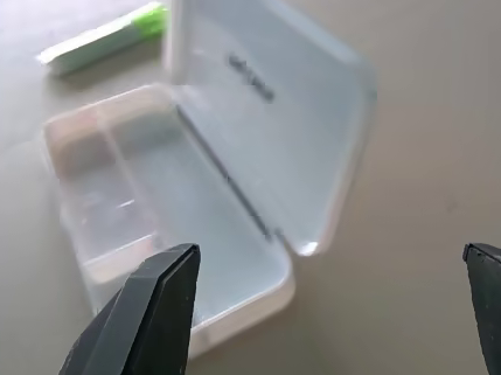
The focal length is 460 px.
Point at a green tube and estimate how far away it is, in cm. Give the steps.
Location: (105, 40)
Edges: (99, 27), (111, 55)
Span in the image = sqrt((111 - 99)^2 + (55 - 27)^2) = 30 px
Actual span: about 2.5 cm
Distance = focal length * actual span / span in the image = 460 * 2.5 / 30 = 38.3 cm
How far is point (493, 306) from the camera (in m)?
0.103
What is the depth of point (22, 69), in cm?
38.4
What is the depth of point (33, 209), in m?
0.268
